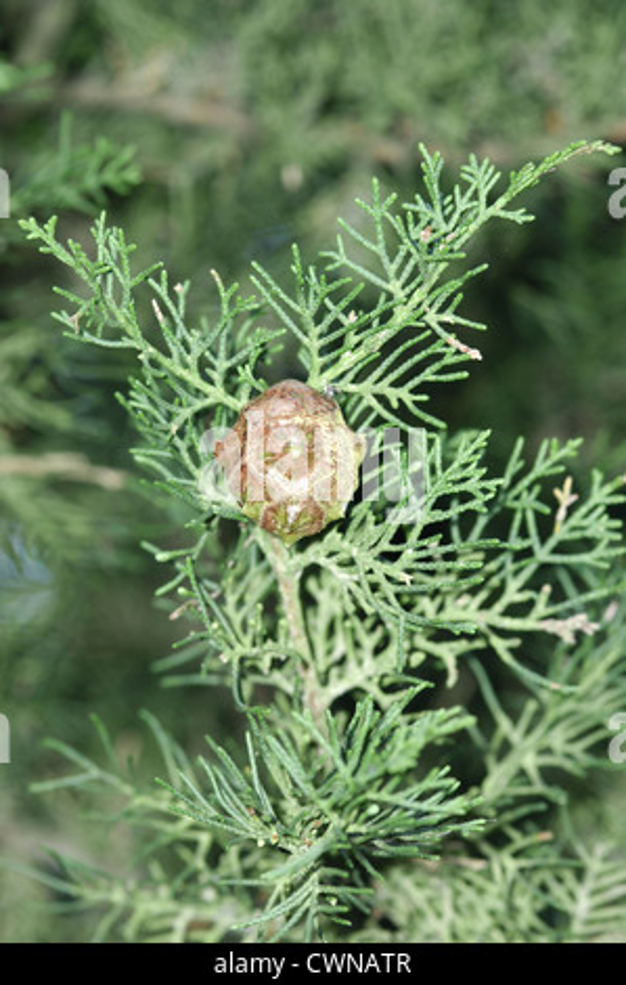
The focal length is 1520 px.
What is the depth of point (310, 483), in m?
0.28
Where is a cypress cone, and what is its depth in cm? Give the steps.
Location: (292, 460)
Opposite edges: (283, 380), (298, 539)
Span in pixels = sqrt((298 - 283)^2 + (539 - 380)^2) = 160 px
Real span: about 2.9 cm
Depth = focal length * real span / span in pixels = 1520 * 2.9 / 160 = 27.6 cm
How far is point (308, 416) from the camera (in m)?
0.27
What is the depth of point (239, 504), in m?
0.28
